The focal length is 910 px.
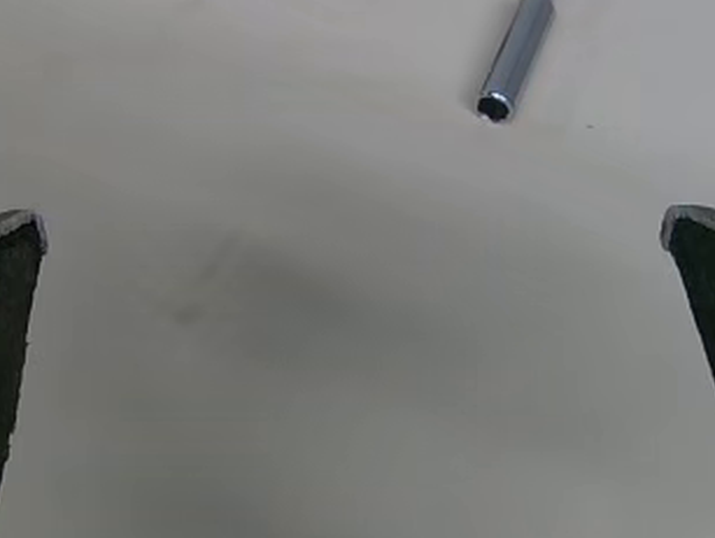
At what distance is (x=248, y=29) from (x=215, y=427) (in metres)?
0.10

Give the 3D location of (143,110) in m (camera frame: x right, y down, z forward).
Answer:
(-0.043, -0.032, 0.180)

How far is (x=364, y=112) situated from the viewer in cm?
19.0

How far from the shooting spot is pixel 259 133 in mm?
182

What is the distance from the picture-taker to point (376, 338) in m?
0.16

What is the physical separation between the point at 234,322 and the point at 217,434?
24 millimetres

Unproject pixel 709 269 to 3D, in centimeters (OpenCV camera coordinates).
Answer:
(3.6, 0.0, 9.8)

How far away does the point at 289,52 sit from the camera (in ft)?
0.64

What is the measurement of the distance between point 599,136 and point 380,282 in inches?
2.50

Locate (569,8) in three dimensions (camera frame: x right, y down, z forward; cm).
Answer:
(4.9, -6.1, 21.4)

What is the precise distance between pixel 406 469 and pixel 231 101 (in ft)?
0.28

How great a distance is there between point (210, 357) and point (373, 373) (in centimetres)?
2.7

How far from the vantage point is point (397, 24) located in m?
0.20

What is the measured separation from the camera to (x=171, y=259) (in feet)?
0.53

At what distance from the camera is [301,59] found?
194mm

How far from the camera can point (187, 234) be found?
166mm

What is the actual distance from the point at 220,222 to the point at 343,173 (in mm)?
27

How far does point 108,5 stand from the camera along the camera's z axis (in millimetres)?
192
